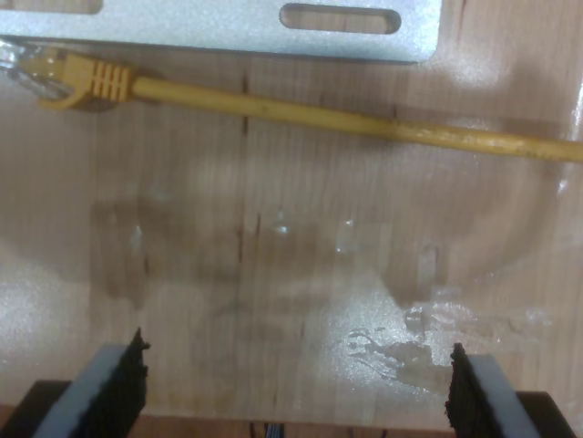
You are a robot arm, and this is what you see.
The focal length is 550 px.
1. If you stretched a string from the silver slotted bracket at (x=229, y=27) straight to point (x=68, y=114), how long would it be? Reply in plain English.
Around 5.1 cm, point to point.
